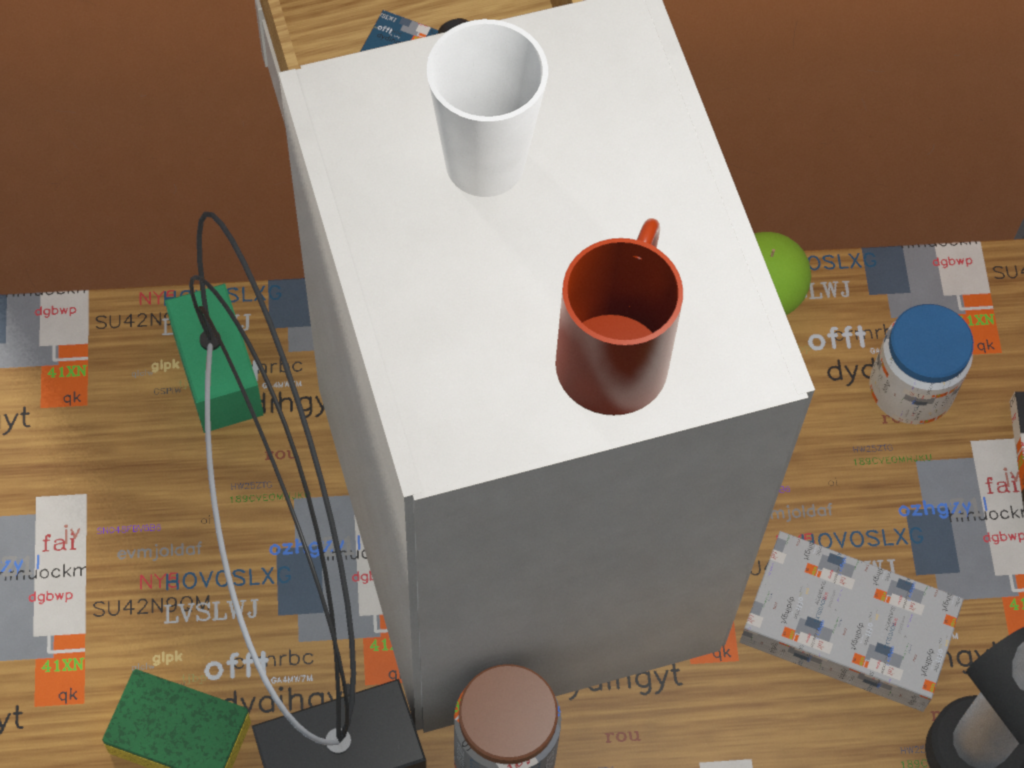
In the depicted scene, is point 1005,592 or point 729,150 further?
point 729,150

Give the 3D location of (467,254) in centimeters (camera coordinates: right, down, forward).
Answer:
(-2.9, -8.3, 138.7)

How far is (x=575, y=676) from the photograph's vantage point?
173.5 cm

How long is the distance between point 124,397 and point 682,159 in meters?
0.658

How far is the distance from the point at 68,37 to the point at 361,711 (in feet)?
2.183

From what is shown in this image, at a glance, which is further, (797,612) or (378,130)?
(797,612)

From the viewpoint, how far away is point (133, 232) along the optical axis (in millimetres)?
2224

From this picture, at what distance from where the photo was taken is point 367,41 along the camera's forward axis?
5.411 ft

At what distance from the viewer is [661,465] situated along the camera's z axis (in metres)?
1.380

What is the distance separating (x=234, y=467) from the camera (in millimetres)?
1850

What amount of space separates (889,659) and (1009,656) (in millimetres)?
189

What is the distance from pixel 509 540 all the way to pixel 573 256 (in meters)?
0.192

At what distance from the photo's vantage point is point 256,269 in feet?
7.591

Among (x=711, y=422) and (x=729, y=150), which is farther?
(x=729, y=150)

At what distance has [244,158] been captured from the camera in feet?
6.930

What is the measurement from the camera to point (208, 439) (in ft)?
5.569

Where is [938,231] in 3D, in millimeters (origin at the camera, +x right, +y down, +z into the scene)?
(465, -166, 2353)
